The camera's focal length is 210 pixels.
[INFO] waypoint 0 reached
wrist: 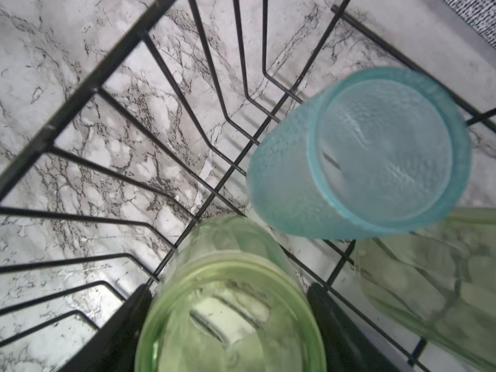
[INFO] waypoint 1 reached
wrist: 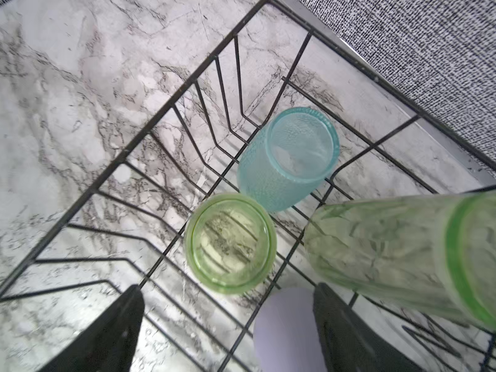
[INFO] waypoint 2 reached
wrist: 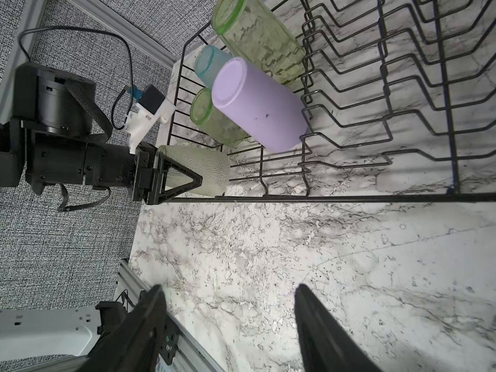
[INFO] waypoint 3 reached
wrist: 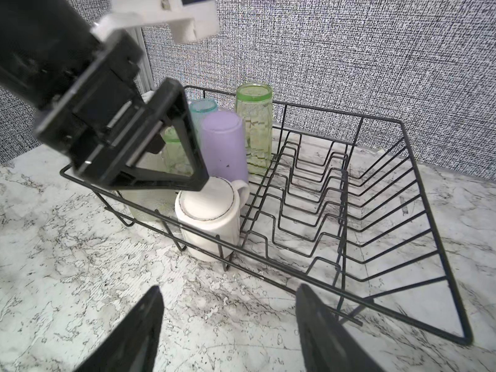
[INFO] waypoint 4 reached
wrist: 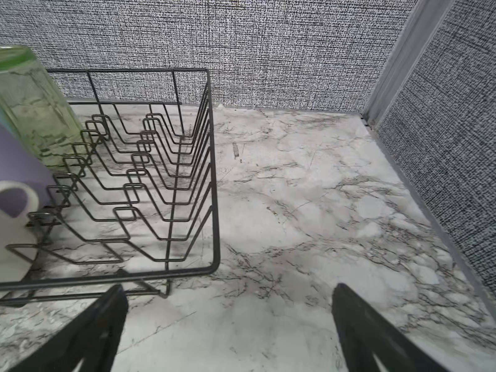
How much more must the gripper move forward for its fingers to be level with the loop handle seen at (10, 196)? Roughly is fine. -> Approx. 13 centimeters.
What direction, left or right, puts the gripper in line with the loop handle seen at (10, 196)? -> Hmm, left.
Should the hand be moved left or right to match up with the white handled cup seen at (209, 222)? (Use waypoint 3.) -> Looks like left.
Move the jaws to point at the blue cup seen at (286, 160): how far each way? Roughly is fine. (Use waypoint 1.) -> Needs 4 centimeters right and 3 centimeters up to point at the blue cup seen at (286, 160).
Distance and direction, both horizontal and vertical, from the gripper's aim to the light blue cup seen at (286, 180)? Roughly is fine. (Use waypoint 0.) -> 3 centimeters right and 5 centimeters up in the gripper's frame.
